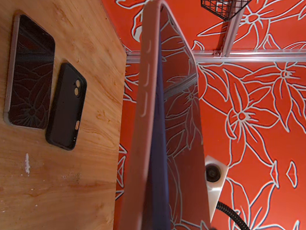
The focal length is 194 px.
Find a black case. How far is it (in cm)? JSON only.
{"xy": [66, 106], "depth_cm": 37.3}
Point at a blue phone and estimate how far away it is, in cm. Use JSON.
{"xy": [162, 172], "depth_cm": 8.0}
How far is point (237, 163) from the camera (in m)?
0.720
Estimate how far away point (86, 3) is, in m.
0.450
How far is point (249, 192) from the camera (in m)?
0.698
